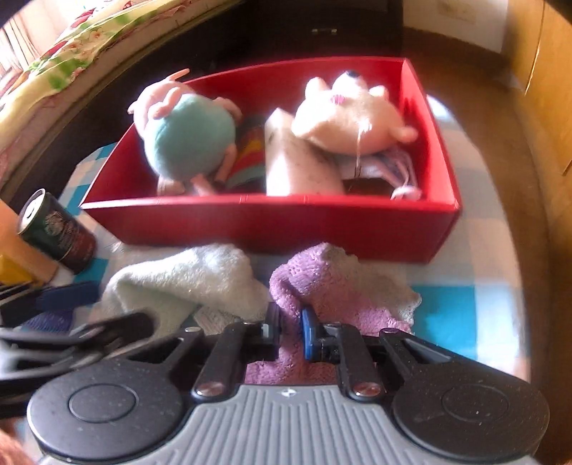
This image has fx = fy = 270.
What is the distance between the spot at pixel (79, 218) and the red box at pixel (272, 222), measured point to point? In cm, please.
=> About 29.5 cm
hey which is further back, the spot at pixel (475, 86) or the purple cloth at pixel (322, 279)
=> The spot at pixel (475, 86)
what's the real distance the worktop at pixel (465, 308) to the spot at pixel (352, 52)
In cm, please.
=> About 92.8 cm
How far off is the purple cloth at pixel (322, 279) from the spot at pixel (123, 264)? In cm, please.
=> About 20.5 cm
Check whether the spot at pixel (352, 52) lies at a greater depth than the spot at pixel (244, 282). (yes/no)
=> Yes
